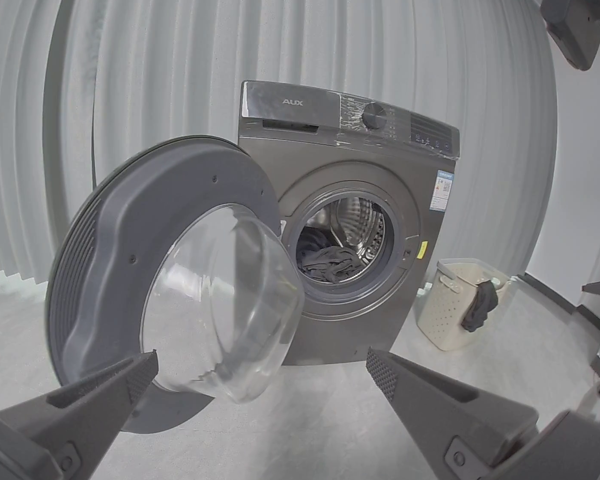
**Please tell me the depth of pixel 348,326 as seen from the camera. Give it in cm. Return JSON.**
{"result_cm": 68.8}

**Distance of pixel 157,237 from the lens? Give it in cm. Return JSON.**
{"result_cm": 17.4}

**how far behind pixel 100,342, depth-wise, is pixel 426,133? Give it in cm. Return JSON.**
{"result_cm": 38.2}

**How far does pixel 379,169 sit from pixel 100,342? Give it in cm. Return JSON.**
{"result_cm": 59.5}

